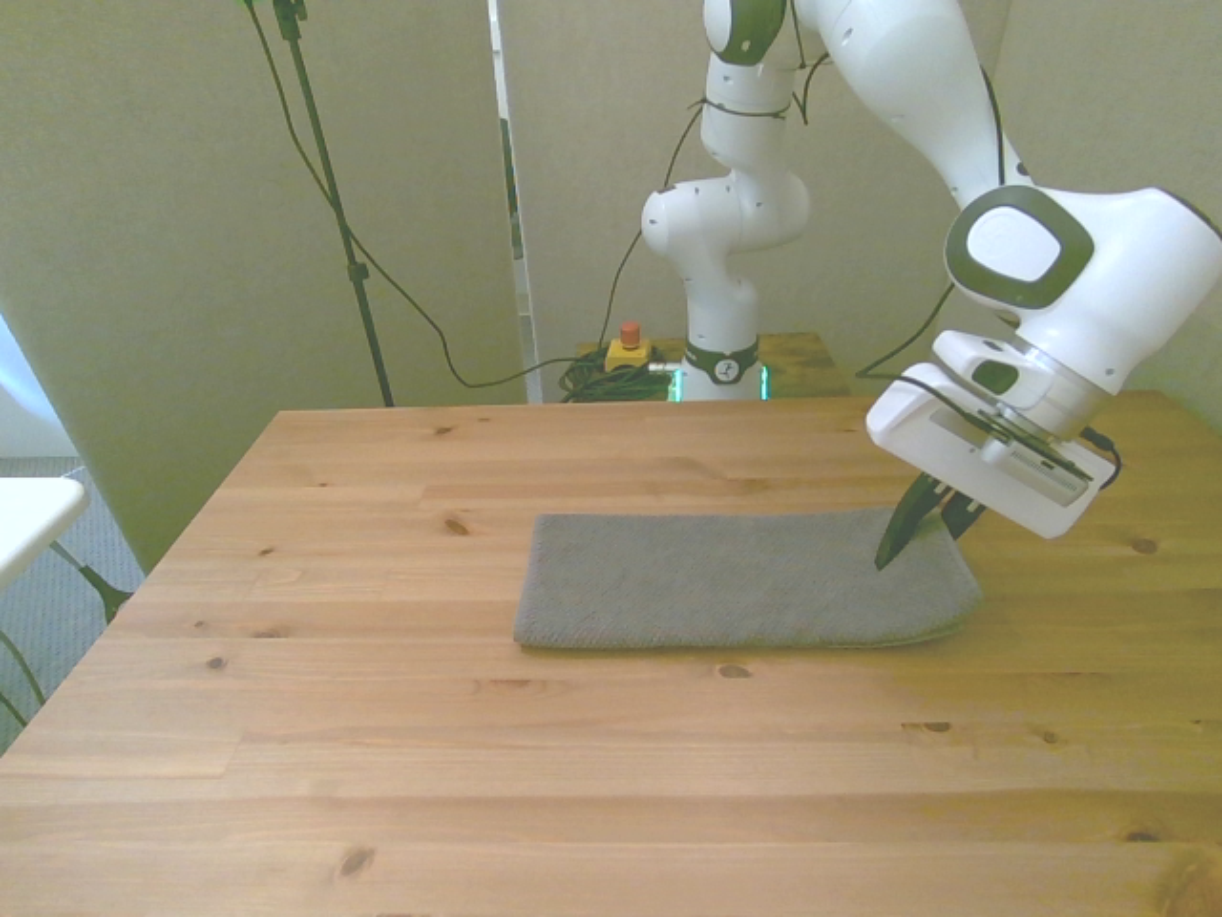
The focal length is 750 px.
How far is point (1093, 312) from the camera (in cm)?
53.7
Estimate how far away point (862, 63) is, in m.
0.662
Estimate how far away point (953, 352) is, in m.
0.570
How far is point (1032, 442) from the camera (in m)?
0.582
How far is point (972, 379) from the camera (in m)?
0.562
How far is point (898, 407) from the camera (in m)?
0.587
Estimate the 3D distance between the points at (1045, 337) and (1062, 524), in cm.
16.9
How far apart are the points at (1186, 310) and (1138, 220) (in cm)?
7.1
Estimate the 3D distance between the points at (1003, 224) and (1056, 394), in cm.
13.5
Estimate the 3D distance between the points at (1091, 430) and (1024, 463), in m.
0.058
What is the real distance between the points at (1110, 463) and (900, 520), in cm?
17.0
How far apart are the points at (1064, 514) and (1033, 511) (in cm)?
2.6
